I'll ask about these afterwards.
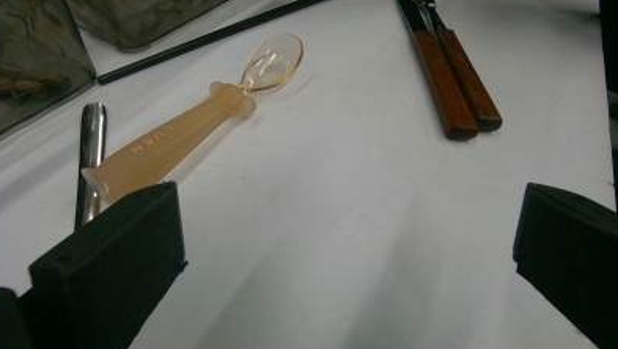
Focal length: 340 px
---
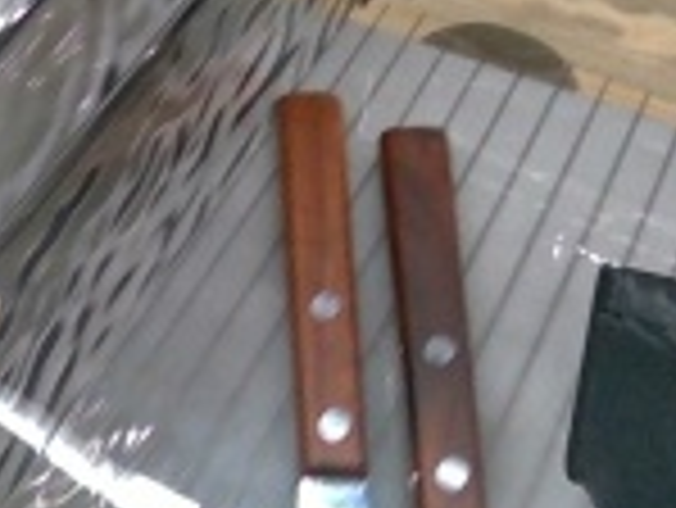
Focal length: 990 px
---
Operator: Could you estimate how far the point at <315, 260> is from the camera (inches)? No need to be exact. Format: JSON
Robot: {"estimate_in": 9}
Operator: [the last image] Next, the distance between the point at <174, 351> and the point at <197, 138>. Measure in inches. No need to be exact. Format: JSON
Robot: {"estimate_in": 2}
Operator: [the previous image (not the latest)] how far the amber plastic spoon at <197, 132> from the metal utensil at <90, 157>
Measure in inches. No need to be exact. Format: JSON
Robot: {"estimate_in": 2}
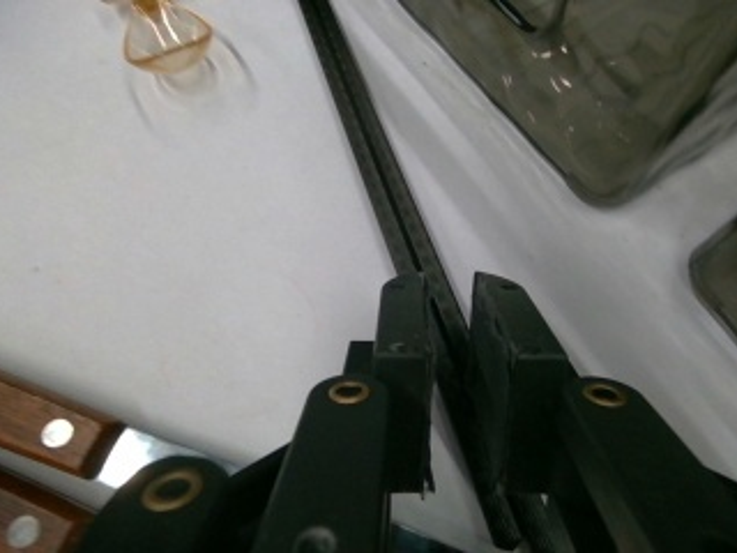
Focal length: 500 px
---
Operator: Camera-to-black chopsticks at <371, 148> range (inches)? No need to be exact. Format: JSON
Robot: {"estimate_in": 6}
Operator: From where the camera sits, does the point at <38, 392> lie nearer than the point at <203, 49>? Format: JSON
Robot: {"estimate": true}
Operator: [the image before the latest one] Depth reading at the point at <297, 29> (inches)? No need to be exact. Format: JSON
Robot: {"estimate_in": 10}
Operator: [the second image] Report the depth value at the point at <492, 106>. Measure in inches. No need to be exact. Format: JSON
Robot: {"estimate_in": 10}
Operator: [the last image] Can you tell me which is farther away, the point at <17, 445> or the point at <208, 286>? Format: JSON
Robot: {"estimate": "point at <208, 286>"}
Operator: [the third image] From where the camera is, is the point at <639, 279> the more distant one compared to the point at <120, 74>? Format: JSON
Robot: {"estimate": false}
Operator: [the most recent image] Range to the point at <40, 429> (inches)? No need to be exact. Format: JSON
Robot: {"estimate_in": 4}
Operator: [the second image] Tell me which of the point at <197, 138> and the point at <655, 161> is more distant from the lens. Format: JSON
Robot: {"estimate": "point at <655, 161>"}
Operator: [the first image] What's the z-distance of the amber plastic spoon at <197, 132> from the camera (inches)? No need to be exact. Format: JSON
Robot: {"estimate_in": 6}
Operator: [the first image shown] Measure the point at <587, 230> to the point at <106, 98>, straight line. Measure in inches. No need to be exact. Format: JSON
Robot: {"estimate_in": 8}
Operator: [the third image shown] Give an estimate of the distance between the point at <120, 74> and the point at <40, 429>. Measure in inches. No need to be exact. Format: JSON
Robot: {"estimate_in": 4}
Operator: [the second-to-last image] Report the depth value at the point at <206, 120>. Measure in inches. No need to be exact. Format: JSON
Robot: {"estimate_in": 8}
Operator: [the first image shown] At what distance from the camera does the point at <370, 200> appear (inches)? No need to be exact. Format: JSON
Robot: {"estimate_in": 6}
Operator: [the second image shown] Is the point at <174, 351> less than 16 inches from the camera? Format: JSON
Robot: {"estimate": true}
